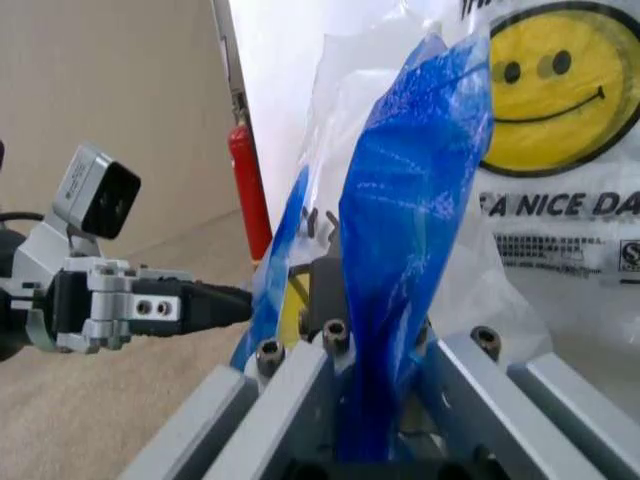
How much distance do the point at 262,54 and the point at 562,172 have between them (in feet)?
2.27

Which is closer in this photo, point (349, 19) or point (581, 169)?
point (581, 169)

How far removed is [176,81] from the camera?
1.99 m

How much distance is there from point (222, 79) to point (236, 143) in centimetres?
129.7

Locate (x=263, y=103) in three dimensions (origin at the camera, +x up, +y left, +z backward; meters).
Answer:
(0.273, 0.144, -0.862)

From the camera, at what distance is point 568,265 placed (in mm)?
305

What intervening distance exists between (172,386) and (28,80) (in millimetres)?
1676

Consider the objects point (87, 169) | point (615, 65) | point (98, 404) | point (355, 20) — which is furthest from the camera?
point (98, 404)

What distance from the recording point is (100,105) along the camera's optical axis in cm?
181.5

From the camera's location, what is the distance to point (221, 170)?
2.21m

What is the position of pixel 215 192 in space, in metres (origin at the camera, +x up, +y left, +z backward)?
(0.246, 0.699, -2.217)

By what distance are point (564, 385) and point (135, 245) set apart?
2.28 metres

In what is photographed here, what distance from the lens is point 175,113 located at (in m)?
2.02

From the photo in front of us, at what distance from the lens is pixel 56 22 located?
5.510ft

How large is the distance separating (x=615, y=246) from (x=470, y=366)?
0.31 m

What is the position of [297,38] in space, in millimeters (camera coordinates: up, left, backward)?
(315, 42, -674)

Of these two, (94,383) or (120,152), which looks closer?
(94,383)

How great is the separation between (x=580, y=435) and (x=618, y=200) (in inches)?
12.23

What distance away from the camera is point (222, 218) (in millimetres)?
2198

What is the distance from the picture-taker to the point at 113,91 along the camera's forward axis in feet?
6.03

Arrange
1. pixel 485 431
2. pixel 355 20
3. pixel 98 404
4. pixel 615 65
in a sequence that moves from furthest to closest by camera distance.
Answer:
pixel 98 404, pixel 355 20, pixel 615 65, pixel 485 431

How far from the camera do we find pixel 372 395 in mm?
100

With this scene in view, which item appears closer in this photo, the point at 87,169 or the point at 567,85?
the point at 87,169
